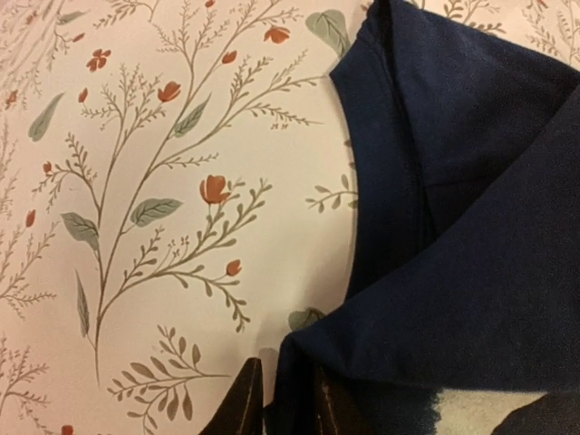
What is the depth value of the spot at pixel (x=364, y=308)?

87 millimetres.

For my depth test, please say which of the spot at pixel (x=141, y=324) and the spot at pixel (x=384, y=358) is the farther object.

The spot at pixel (x=141, y=324).

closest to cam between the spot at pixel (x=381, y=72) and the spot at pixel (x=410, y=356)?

The spot at pixel (x=410, y=356).

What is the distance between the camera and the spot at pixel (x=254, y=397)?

71 millimetres.

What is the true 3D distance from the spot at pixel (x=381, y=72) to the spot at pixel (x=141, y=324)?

140 millimetres.

